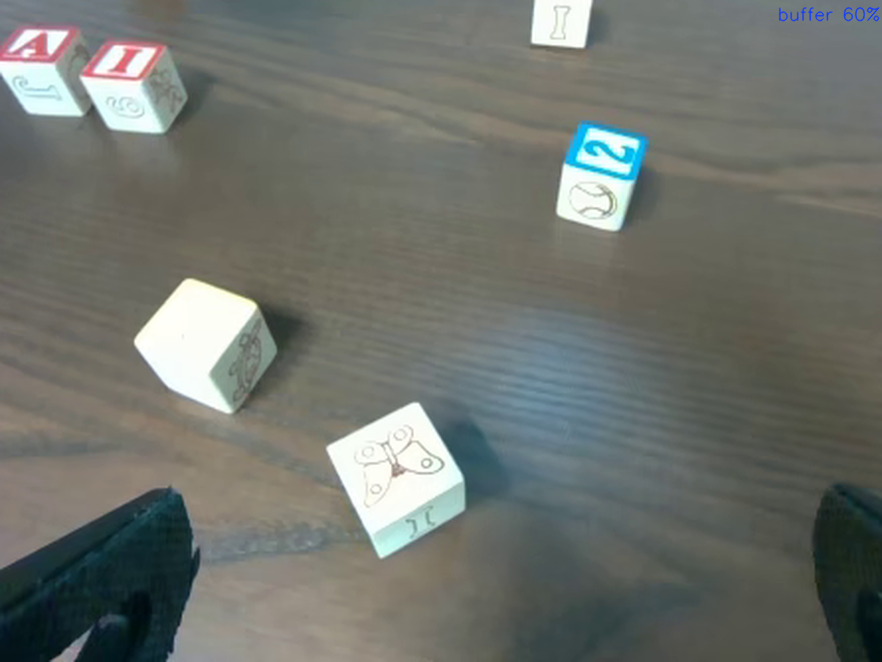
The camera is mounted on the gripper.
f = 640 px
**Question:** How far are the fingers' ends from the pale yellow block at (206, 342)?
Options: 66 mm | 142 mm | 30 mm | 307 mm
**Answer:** 142 mm

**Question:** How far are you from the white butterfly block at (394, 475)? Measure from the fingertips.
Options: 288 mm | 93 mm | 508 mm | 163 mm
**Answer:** 93 mm

